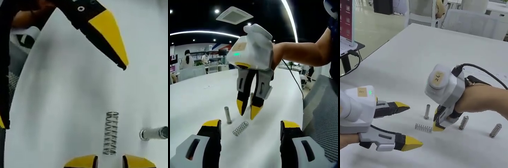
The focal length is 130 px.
### The spot at (162, 149) is how far from the camera in millimetres? A rough figure will do. Return JSON.
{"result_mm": 123}

### The spot at (141, 131) is how far from the camera in millimetres? A rough figure will do. Return JSON.
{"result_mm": 138}

### The spring at (111, 132) is how far from the camera in millimetres? A rough figure will do. Return JSON.
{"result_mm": 144}

### The spot at (31, 143) is how far from the camera in millimetres? A rough figure will do. Return JSON.
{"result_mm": 152}

